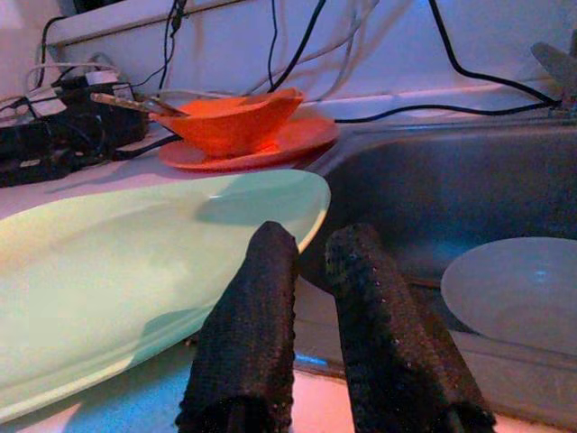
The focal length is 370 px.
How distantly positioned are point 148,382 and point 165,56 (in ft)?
2.14

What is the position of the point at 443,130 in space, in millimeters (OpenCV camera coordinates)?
(193, -103, 450)

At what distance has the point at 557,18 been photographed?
1.359ft

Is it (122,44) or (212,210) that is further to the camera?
(122,44)

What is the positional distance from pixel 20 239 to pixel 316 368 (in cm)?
24.2

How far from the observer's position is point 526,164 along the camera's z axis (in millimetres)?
420

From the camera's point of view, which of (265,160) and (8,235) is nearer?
(8,235)

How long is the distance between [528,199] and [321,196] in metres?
0.35

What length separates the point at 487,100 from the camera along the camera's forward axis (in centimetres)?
47.3

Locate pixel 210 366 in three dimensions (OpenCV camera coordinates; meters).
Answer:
(-0.013, 0.025, 0.059)

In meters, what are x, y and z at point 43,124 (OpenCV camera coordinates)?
(-0.355, -0.127, 0.521)

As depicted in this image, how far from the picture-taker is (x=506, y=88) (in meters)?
0.46

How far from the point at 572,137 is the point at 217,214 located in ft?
1.29

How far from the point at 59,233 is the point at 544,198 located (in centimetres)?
49.9

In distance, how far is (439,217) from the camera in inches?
18.72

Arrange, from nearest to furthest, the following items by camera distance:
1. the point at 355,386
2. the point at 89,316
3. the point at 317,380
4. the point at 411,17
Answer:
1. the point at 355,386
2. the point at 317,380
3. the point at 89,316
4. the point at 411,17

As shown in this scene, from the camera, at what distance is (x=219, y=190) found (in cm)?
29.1

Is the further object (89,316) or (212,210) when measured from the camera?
(212,210)

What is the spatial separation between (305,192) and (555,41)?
40.3cm

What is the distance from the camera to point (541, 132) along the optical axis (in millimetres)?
406

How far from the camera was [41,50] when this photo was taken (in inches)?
29.52

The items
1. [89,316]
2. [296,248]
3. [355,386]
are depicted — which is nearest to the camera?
[355,386]

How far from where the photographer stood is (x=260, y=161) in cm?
39.1
